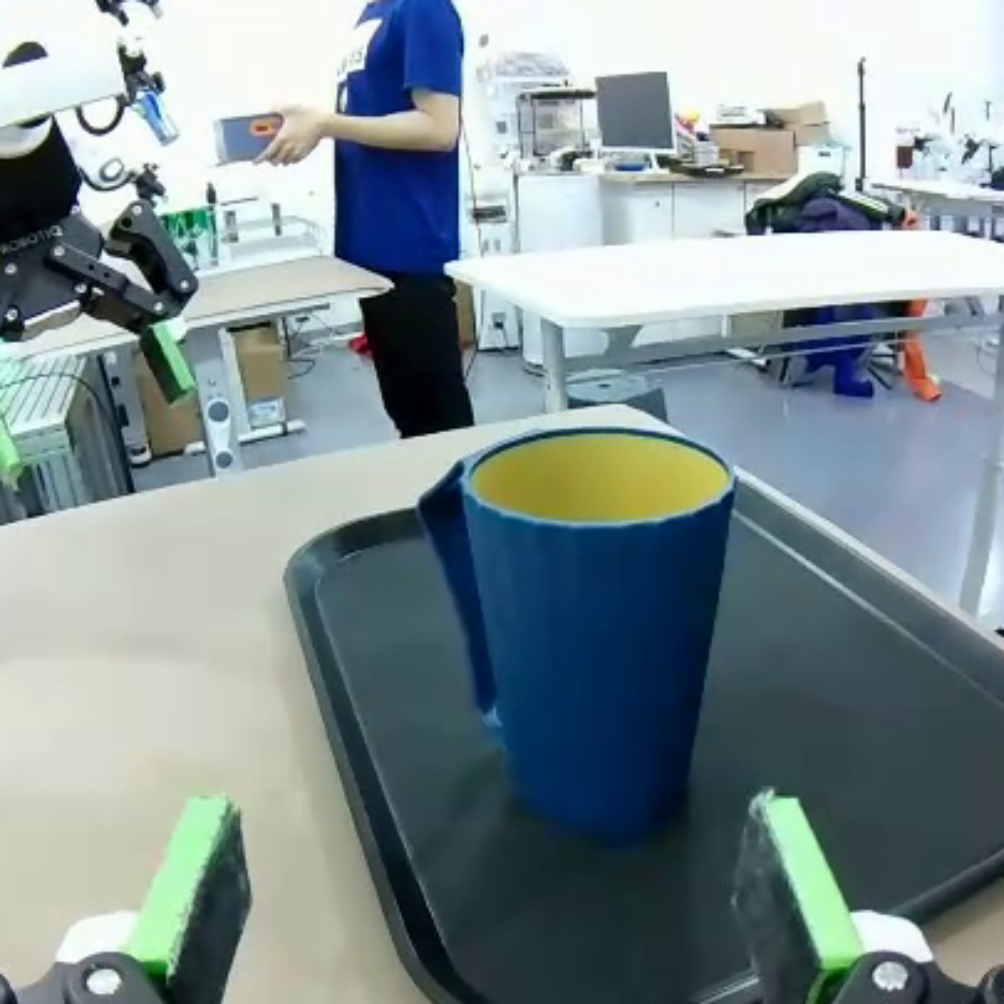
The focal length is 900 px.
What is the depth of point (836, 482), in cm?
268.7
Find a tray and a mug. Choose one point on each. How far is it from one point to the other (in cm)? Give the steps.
Tray: at (933, 774), depth ≈ 29.5 cm
Mug: at (591, 625), depth ≈ 25.0 cm
Offset across the image ≈ 14.7 cm
Depth offset = 29.5 - 25.0 = 4.5 cm
Straight-line distance = sqrt(offset across the image^2 + depth offset^2) = sqrt(14.7^2 + 4.5^2) = 15.4 cm
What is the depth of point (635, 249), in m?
1.475
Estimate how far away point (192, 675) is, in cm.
39.7
